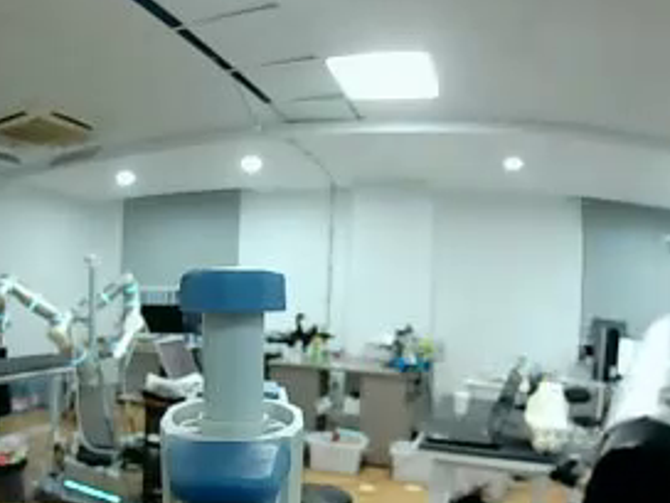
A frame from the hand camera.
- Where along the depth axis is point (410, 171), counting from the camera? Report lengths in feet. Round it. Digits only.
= 16
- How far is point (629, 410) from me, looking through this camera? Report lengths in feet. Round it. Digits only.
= 1
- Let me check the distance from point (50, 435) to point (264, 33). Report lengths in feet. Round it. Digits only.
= 11
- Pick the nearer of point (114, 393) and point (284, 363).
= point (114, 393)
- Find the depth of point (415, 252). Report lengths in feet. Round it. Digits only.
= 17
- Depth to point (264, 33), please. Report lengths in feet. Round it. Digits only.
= 9
